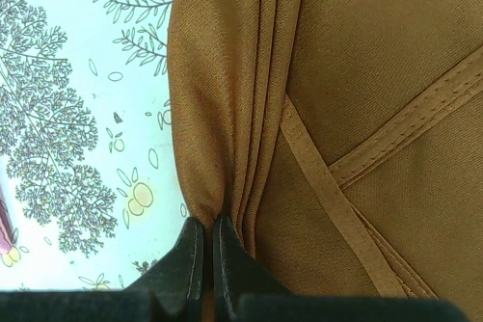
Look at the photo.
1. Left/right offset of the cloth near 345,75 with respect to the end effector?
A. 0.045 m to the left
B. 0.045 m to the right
B
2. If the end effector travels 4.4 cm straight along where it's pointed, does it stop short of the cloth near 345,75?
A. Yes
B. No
B
